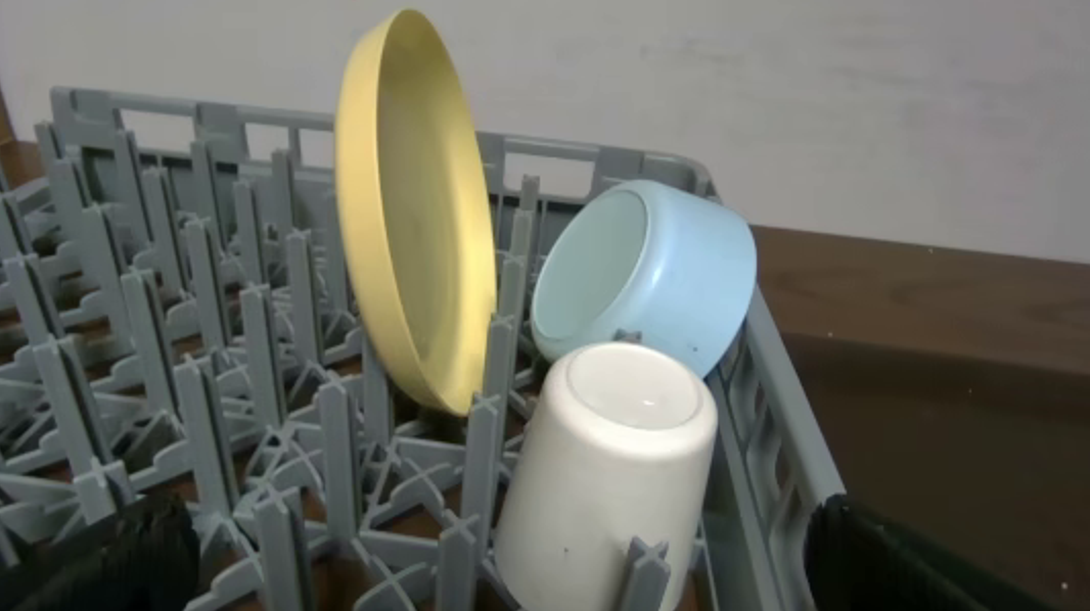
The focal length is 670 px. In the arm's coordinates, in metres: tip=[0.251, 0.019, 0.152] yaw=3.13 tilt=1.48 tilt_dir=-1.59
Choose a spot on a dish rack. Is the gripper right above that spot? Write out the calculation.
Dish rack: at (74, 293)
Where the gripper would land: below the image
Error right in the image ≈ -0.252 m
Error up in the image ≈ 0.290 m
Image right, in the arm's axes = (cos(yaw), sin(yaw)) = (cos(3.13), sin(3.13)) = (-1.000, 0.012)
Image up, in the arm's axes = (-sin(yaw), cos(yaw)) = (-0.012, -1.000)
Move = error right × image right + error up × image up = -0.252 × (-1.000, 0.012) + 0.290 × (-0.012, -1.000) = (0.249, -0.293) m
Target = tip + move = (0.251, 0.019) + (0.249, -0.293) = (0.500, -0.274) m
Length of the move = √(0.249² + (-0.293)²) = 0.385 m
Lined up (within 0.02 m)? 0.385 ≥ 0.02, so no
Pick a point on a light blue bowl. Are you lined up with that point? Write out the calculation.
Light blue bowl: at (647, 272)
Where the gripper would land: below the image
Error right in the image ≈ 0.069 m
Error up in the image ≈ 0.184 m
Image right, in the arm's axes = (cos(yaw), sin(yaw)) = (cos(3.13), sin(3.13)) = (-1.000, 0.012)
Image up, in the arm's axes = (-sin(yaw), cos(yaw)) = (-0.012, -1.000)
Move = error right × image right + error up × image up = 0.069 × (-1.000, 0.012) + 0.184 × (-0.012, -1.000) = (-0.071, -0.183) m
Target = tip + move = (0.251, 0.019) + (-0.071, -0.183) = (0.180, -0.164) m
Length of the move = √((-0.071)² + (-0.183)²) = 0.196 m
Lined up (within 0.02 m)? 0.196 ≥ 0.02, so no
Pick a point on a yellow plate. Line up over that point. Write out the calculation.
Yellow plate: at (412, 182)
Where the gripper would land: below the image
Error right in the image ≈ -0.039 m
Error up in the image ≈ 0.261 m
Image right, in the arm's axes = (cos(yaw), sin(yaw)) = (cos(3.13), sin(3.13)) = (-1.000, 0.012)
Image up, in the arm's axes = (-sin(yaw), cos(yaw)) = (-0.012, -1.000)
Move = error right × image right + error up × image up = -0.039 × (-1.000, 0.012) + 0.261 × (-0.012, -1.000) = (0.036, -0.261) m
Target = tip + move = (0.251, 0.019) + (0.036, -0.261) = (0.287, -0.242) m
Length of the move = √(0.036² + (-0.261)²) = 0.263 m
Lined up before moving (within 0.02 m)? 0.263 ≥ 0.02, so no
